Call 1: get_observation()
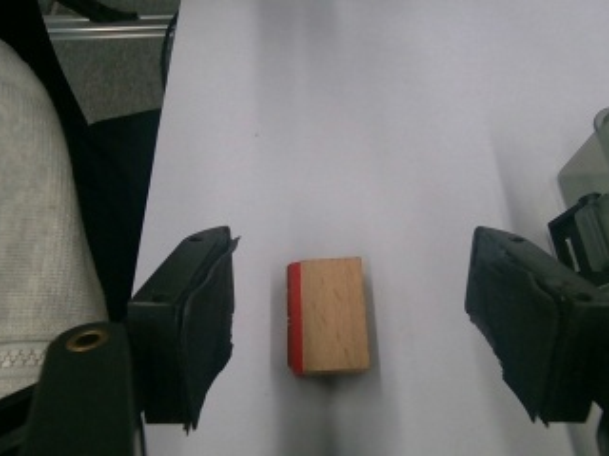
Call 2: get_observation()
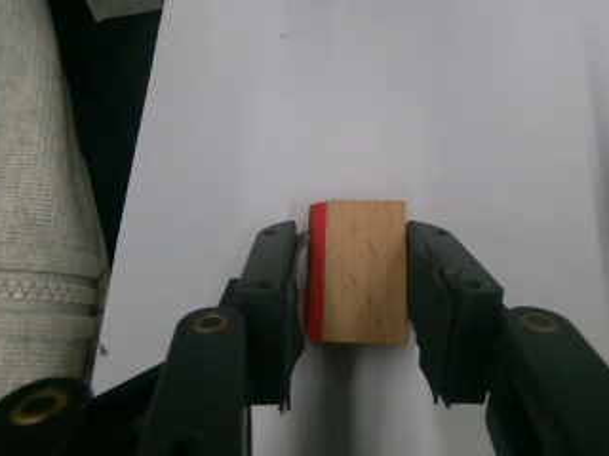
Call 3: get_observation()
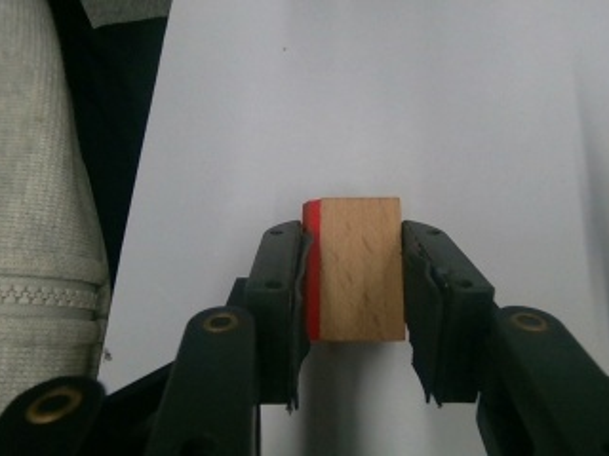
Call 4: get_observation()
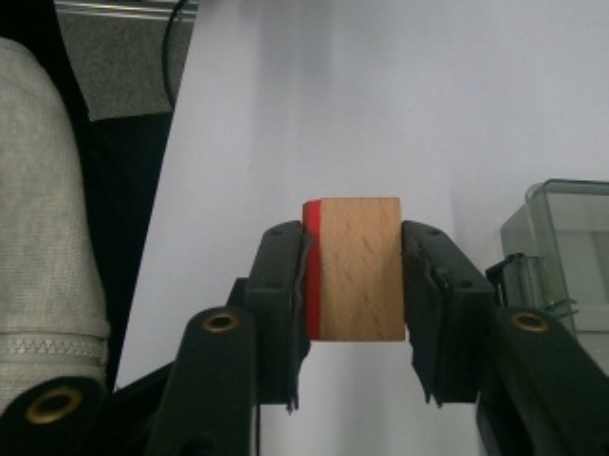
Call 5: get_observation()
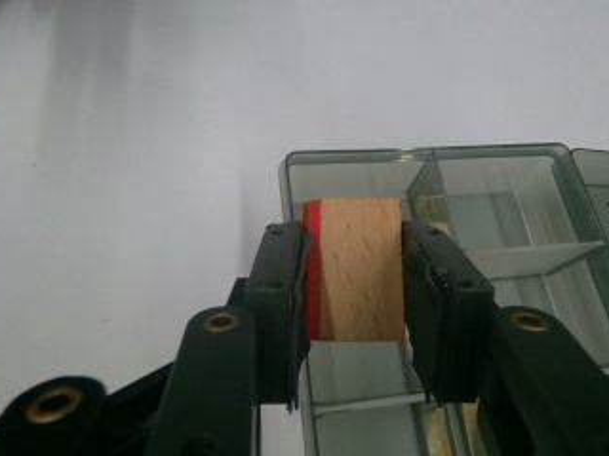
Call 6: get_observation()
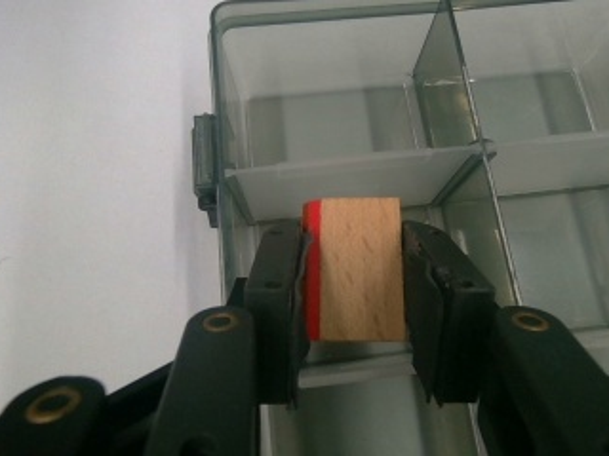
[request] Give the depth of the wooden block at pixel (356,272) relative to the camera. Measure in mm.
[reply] 86 millimeters
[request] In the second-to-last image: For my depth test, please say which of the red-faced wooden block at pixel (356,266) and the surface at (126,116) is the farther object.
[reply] the surface at (126,116)
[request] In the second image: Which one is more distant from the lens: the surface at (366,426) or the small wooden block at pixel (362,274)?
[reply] the surface at (366,426)
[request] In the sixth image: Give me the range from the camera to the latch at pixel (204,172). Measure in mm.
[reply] 109 millimeters
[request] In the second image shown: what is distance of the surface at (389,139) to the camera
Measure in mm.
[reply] 126 millimeters
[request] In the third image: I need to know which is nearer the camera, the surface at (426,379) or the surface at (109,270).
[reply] the surface at (426,379)
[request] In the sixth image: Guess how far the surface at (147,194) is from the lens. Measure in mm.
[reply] 142 millimeters
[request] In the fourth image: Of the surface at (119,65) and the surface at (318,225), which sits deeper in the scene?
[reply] the surface at (119,65)
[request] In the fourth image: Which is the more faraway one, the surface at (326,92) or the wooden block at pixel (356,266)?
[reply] the surface at (326,92)
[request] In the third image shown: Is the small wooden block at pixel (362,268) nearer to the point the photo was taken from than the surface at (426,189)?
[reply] yes
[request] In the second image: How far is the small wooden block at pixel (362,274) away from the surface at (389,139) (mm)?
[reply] 56 millimeters
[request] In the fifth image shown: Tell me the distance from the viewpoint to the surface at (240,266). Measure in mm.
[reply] 191 millimeters
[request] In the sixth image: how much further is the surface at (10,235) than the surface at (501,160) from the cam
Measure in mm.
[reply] 31 millimeters
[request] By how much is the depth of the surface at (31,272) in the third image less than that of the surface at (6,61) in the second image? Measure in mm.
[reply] 22 millimeters
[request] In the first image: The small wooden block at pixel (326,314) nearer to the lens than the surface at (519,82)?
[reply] yes
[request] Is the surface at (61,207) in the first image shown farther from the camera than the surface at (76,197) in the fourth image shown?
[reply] no
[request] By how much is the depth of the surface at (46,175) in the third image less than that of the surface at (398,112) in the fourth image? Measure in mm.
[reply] 72 millimeters
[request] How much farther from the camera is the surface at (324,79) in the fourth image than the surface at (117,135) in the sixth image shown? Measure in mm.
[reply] 79 millimeters
